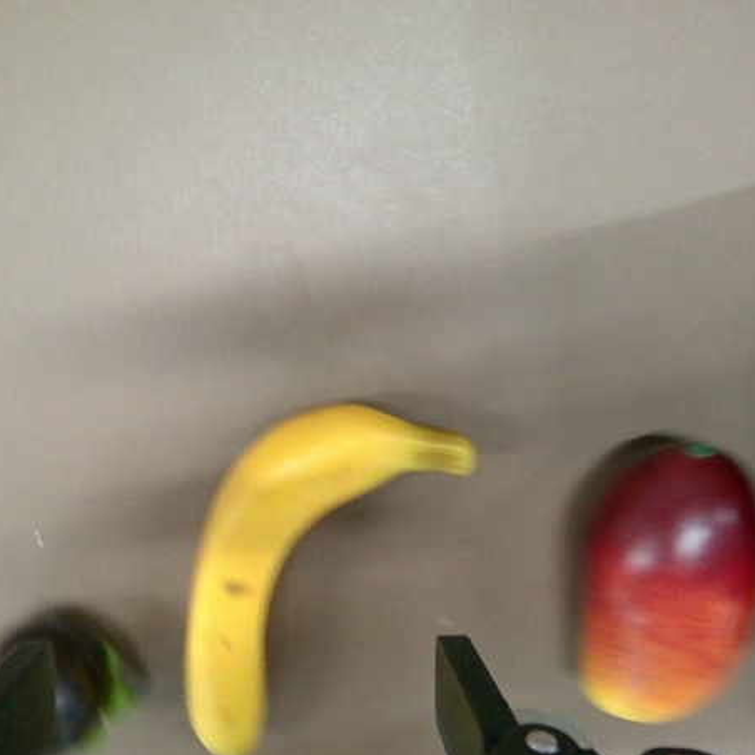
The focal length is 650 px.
What advance is still needed to bring the fingertips level with the banana near (269, 560) in centimetres? No need to be exact. Format: JSON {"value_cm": 10}
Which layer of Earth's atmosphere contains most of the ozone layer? Most of the ozone layer is in the stratosphere.
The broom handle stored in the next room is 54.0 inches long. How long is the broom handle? The broom handle is 54.0 inches long.
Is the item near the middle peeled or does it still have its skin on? Skin still on
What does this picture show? A banana lies on a plain greyish-brown surface between a shiny red and yellow fruit-like object on the right and a dark round object with green parts at the lower left.
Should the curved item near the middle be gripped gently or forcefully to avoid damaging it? Gently
